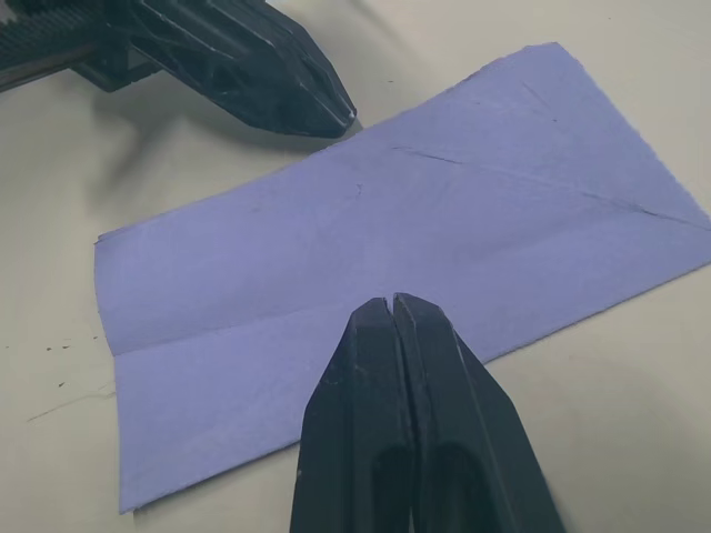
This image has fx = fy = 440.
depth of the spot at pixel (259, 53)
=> 11.1 centimetres
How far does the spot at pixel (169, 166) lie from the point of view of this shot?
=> 13.9 centimetres
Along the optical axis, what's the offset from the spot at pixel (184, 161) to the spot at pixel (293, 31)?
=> -2.4 centimetres
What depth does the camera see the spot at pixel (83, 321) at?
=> 11.1 centimetres
